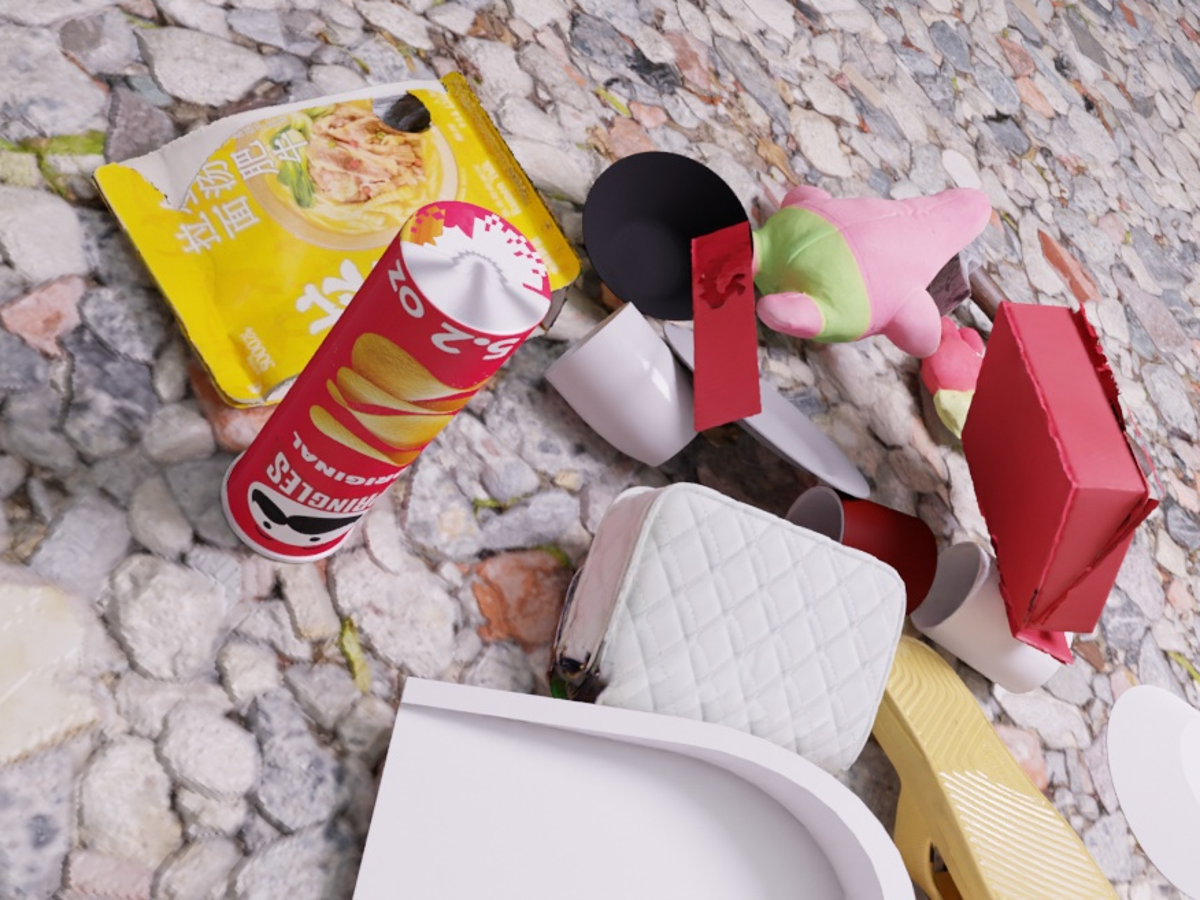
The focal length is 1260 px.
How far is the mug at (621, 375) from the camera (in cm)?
81.4
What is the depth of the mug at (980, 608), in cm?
91.6
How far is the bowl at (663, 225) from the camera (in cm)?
88.3
